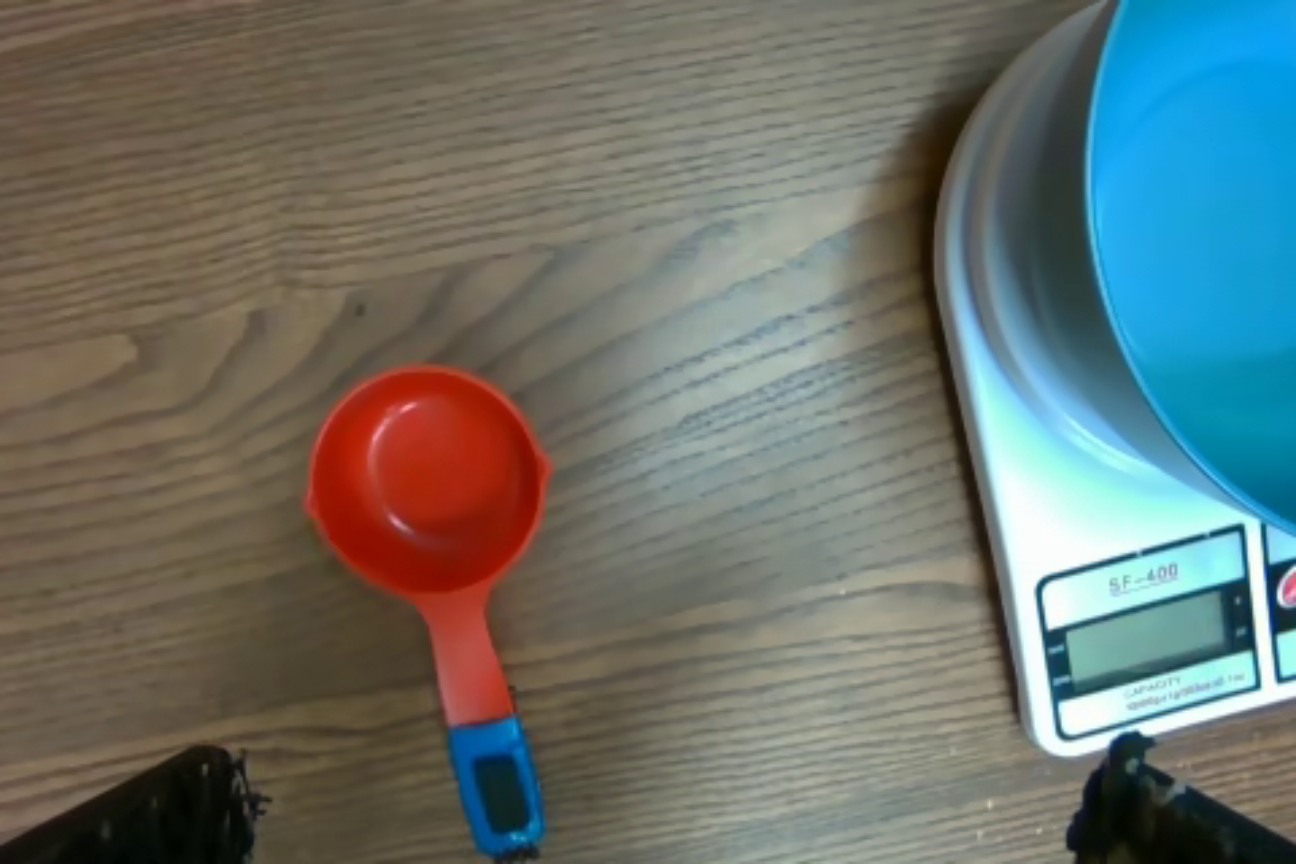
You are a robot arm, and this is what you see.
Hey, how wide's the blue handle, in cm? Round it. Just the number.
2

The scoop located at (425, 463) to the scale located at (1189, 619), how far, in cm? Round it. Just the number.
24

